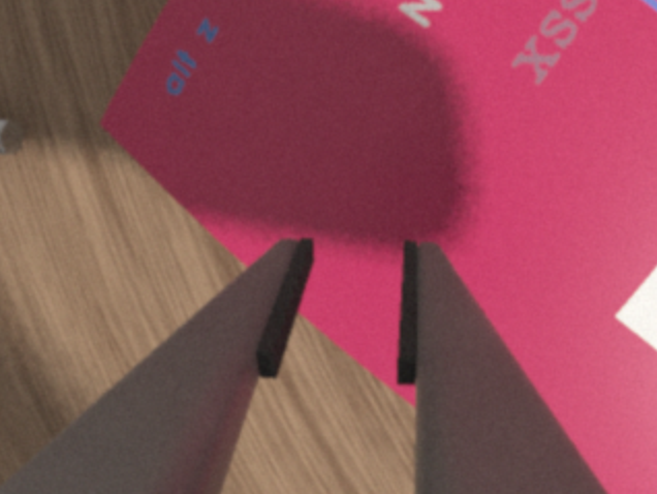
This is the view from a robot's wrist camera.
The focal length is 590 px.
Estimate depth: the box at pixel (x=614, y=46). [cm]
10.0 cm

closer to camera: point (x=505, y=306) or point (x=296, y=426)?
point (x=505, y=306)

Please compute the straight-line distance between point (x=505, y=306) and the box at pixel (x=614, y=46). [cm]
5.8 cm

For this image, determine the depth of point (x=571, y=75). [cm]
10.4 cm

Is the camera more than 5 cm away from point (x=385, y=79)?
yep

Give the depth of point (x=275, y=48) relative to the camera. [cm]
12.5 cm

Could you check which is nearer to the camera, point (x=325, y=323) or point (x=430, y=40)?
point (x=430, y=40)

